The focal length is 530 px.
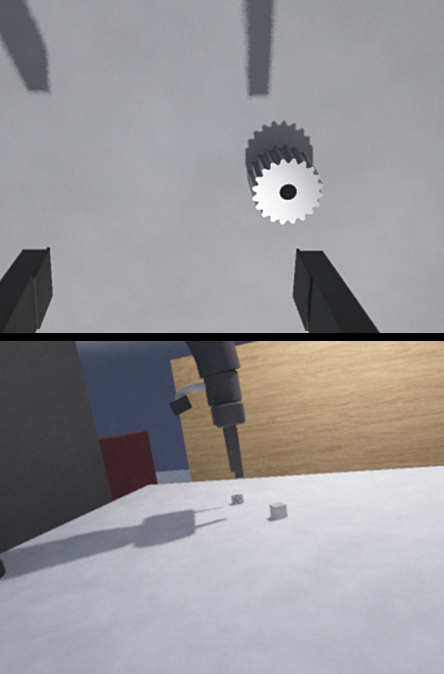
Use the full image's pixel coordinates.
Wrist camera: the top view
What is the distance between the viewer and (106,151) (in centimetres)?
19.8

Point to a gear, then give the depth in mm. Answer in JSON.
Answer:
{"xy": [280, 173], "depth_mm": 188}

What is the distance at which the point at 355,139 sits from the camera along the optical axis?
0.666ft

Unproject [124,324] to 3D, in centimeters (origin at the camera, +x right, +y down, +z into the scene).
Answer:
(-4.2, 6.7, 22.6)

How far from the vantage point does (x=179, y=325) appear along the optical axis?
0.227m

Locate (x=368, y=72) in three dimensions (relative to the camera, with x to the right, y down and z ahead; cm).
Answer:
(5.2, -3.4, 19.4)

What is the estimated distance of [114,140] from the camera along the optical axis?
19.6 centimetres

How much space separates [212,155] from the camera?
0.201 m

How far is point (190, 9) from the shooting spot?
0.595 ft

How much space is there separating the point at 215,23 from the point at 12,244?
0.118m

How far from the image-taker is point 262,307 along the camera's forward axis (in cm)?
22.7

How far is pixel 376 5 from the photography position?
18.6cm
